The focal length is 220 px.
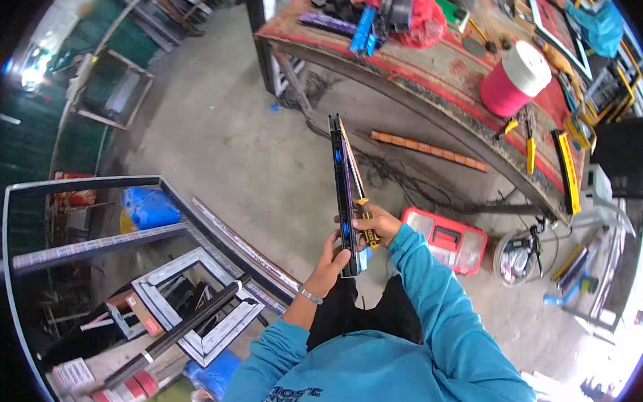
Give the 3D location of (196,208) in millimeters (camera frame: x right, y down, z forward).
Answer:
(-851, 48, 1349)

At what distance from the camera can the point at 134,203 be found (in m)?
1.002

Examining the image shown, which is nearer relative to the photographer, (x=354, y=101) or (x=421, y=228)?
(x=421, y=228)

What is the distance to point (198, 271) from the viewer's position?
6.896 feet

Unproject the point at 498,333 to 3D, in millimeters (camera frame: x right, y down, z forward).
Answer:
(1242, 952, 999)

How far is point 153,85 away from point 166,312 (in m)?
2.142

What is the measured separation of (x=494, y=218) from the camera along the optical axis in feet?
3.400

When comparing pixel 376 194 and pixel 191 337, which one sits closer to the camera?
pixel 191 337

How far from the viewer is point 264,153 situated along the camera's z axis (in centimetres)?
133.4

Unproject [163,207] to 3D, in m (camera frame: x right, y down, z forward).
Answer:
(-1.067, 0.043, 1.234)

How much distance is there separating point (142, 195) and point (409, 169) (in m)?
1.669

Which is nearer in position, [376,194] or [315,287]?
[315,287]

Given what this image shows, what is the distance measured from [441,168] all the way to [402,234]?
94.5 centimetres

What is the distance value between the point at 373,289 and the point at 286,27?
1204 mm

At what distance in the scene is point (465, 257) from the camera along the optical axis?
0.906 meters

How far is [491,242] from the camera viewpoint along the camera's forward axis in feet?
3.155

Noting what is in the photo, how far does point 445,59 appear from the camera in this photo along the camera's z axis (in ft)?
1.508

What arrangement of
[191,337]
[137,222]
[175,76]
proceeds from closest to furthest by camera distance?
[191,337]
[137,222]
[175,76]

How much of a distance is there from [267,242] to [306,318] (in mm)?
947

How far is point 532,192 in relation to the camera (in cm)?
43.2

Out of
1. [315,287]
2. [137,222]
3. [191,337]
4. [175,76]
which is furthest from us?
[175,76]

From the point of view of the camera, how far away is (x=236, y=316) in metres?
0.974

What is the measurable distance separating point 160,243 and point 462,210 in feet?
6.437
